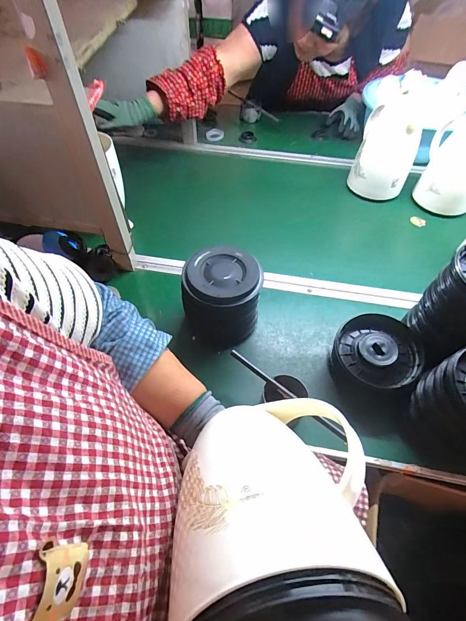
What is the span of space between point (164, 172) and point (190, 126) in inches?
6.10

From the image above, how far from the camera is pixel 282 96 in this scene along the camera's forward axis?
0.99m

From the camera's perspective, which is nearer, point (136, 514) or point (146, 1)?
point (136, 514)

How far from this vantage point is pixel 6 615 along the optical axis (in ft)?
0.47

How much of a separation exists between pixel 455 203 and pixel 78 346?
2.980 feet

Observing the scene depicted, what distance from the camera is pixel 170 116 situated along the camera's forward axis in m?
0.79

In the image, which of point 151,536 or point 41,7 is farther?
point 41,7

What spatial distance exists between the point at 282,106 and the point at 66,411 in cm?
110.5

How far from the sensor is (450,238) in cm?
79.0

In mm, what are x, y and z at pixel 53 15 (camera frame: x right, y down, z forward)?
(-220, -359, 406)

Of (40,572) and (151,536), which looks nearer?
(40,572)

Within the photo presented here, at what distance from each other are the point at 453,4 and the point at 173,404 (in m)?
2.32

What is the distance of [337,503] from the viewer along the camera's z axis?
0.24 m

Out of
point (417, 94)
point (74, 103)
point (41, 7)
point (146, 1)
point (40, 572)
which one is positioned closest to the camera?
point (40, 572)

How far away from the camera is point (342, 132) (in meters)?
0.99

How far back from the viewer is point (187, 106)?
0.78 m

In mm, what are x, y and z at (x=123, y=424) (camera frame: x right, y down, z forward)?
(-91, 95, 261)

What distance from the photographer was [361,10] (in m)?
0.72

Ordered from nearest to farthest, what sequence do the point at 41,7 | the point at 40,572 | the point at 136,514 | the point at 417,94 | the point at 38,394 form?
the point at 40,572 → the point at 38,394 → the point at 136,514 → the point at 41,7 → the point at 417,94

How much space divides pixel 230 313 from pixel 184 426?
252 millimetres

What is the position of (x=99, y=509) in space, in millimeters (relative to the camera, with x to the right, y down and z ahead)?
(-90, 134, 208)

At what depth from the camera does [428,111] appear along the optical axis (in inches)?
40.03

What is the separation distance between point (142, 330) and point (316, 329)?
1.244ft
